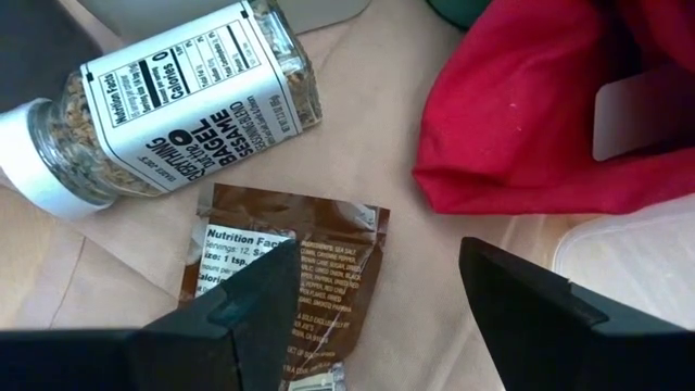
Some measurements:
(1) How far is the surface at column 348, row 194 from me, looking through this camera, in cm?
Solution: 15.1
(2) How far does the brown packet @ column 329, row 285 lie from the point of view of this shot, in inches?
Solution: 5.3
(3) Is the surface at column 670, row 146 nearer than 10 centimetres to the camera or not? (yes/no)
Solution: No.
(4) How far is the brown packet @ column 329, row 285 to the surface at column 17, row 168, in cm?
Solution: 11.2
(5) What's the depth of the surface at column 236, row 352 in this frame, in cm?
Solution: 6.1
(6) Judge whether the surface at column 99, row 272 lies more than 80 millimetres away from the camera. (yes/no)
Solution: Yes.
